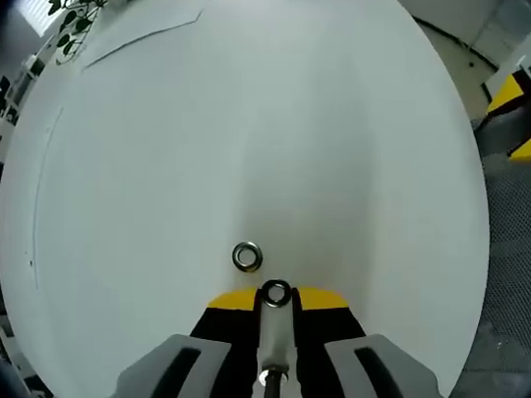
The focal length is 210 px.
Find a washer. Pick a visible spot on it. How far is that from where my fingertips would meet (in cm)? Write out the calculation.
Where the fingertips would meet: pixel (267, 276), depth ≈ 12.4 cm
Washer: pixel (247, 255), depth ≈ 13.1 cm
Ahead = object depth - fingertip depth = 13.1 - 12.4 = 0.7 cm
Right of the fingertips ≈ -1.3 cm
Down from the fingertips ≈ -1.3 cm
Total distance = √(ahead² + right² + down²) = √(0.7² + (-1.3)² + (-1.3)²) = 2.0 cm
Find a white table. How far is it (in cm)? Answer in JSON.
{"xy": [271, 125], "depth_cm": 14.7}
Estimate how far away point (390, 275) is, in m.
0.12
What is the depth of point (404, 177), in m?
0.13
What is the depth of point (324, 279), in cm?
12.5
